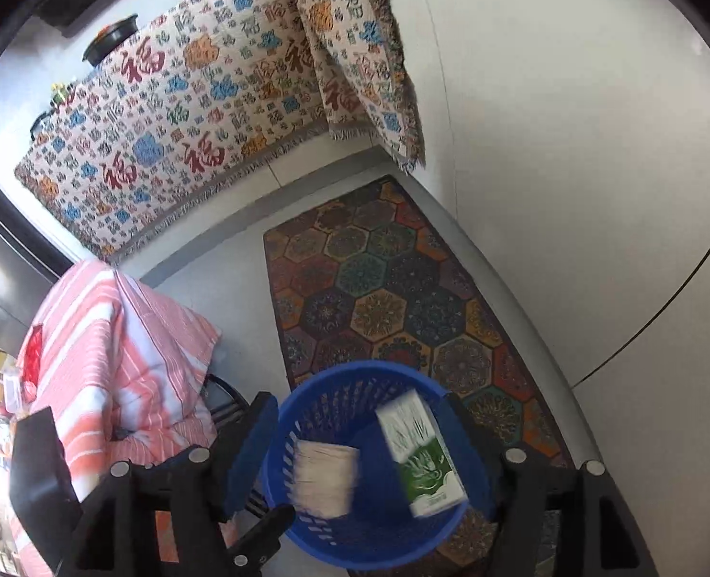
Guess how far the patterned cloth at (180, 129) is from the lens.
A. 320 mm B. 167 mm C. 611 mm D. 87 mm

C

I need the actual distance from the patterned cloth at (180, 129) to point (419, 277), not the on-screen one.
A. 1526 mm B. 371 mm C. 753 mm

C

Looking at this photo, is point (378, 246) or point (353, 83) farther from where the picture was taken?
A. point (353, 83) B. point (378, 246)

B

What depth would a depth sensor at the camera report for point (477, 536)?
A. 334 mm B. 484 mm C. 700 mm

A

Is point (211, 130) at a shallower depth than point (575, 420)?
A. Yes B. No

B

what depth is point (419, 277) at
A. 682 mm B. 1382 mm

A

